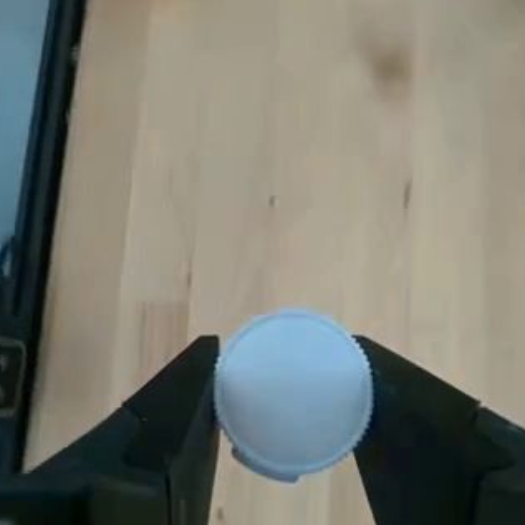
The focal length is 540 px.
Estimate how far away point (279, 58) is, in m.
0.372
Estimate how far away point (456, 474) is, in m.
0.061
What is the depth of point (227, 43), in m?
0.377
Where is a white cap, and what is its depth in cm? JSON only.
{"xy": [295, 385], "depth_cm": 8.8}
